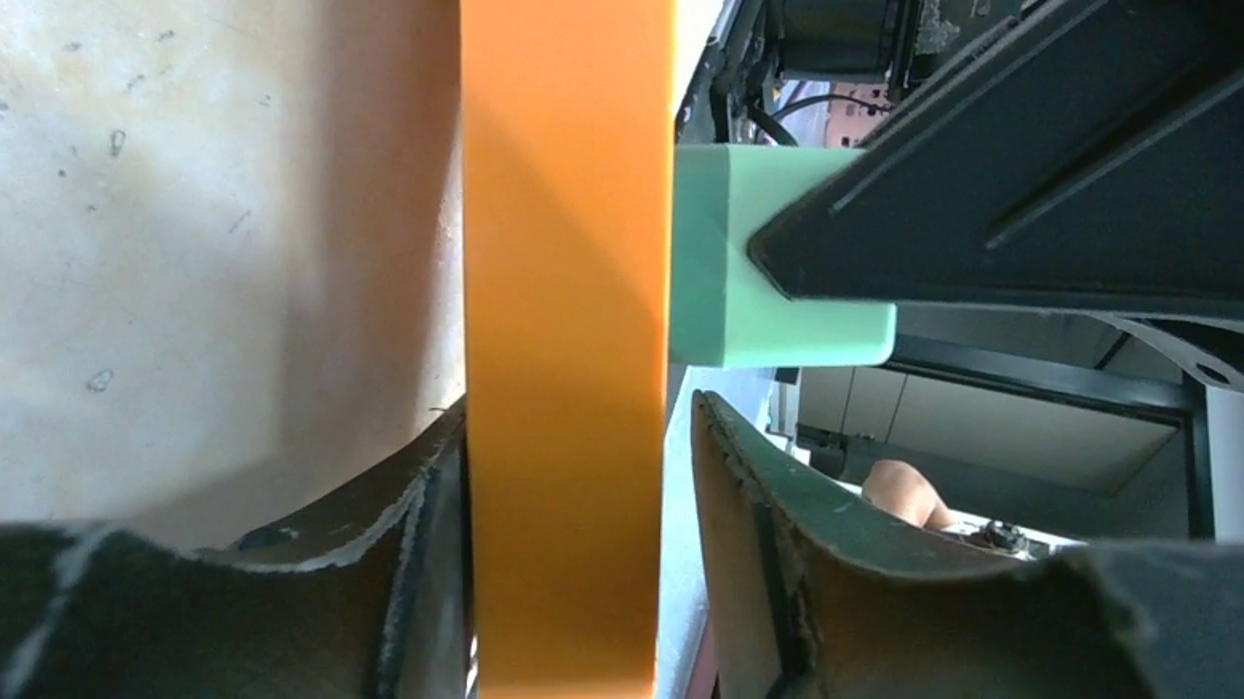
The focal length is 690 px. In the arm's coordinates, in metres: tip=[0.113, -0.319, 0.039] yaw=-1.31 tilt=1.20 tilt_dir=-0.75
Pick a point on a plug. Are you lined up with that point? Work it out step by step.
Plug: pixel (736, 253)
Going straight down, the gripper lands at: (461, 376)
Offset right in the image ≈ -0.002 m
Offset up in the image ≈ 0.038 m
Image right, in the arm's axes = (cos(yaw), sin(yaw)) = (cos(-1.31), sin(-1.31)) = (0.258, -0.966)
Image up, in the arm's axes = (-sin(yaw), cos(yaw)) = (0.966, 0.258)
Move = offset right · image right + offset up · image up = -0.002 · (0.258, -0.966) + 0.038 · (0.966, 0.258) = (0.036, 0.012) m
New position = tip + move = (0.113, -0.319) + (0.036, 0.012) = (0.149, -0.307) m
Distance to move = √(0.036² + 0.012²) = 0.038 m
Lined up (within 0.02 m)? 0.038 ≥ 0.02, so no
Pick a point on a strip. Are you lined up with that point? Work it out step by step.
Strip: pixel (560, 331)
Going straight down, the gripper lands at: (461, 376)
Offset right in the image ≈ -0.031 m (measured parallel to the ground, though from here the point appears right of the landing spot)
Offset up in the image ≈ 0.029 m
Image right, in the arm's axes = (cos(yaw), sin(yaw)) = (cos(-1.31), sin(-1.31)) = (0.258, -0.966)
Image up, in the arm's axes = (-sin(yaw), cos(yaw)) = (0.966, 0.258)
Move = offset right · image right + offset up · image up = -0.031 · (0.258, -0.966) + 0.029 · (0.966, 0.258) = (0.020, 0.037) m
New position = tip + move = (0.113, -0.319) + (0.020, 0.037) = (0.133, -0.282) m
Distance to move = √(0.020² + 0.037²) = 0.042 m
Lined up (within 0.02 m)? 0.042 ≥ 0.02, so no
